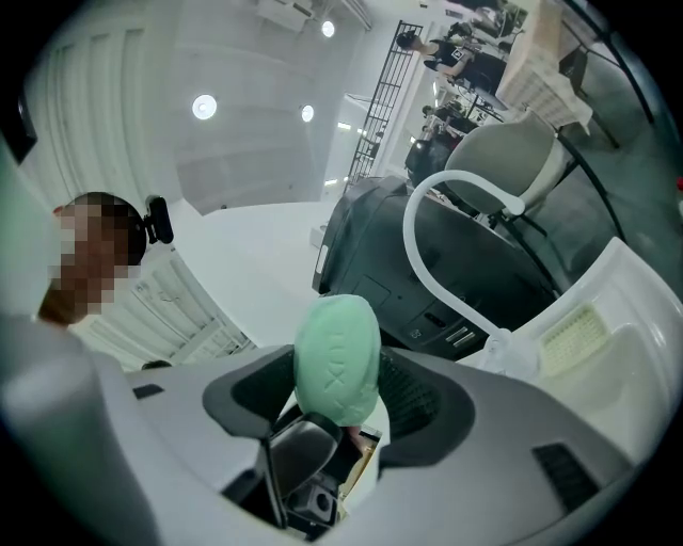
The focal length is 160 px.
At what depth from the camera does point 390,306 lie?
0.60m

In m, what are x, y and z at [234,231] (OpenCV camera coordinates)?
(-1.820, -0.670, 2.460)

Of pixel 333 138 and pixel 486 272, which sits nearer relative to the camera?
pixel 486 272

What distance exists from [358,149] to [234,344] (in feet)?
22.22

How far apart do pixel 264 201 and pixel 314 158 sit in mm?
2317

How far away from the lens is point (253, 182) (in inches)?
157.19

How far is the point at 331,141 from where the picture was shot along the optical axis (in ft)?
16.25

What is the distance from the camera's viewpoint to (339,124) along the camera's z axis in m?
4.58

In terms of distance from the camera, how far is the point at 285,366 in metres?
0.08

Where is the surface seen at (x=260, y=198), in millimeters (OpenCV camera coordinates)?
(-2448, -2238, 4489)

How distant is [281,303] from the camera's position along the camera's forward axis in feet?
2.05

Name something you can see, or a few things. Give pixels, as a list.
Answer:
- grey shell chair (506, 160)

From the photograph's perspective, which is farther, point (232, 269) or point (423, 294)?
point (232, 269)

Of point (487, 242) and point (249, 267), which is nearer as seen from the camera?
point (487, 242)

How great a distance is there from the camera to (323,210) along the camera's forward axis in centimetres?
322.7

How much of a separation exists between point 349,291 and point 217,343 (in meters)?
3.39

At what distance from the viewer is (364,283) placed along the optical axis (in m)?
0.60

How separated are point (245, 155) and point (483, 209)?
5014 millimetres
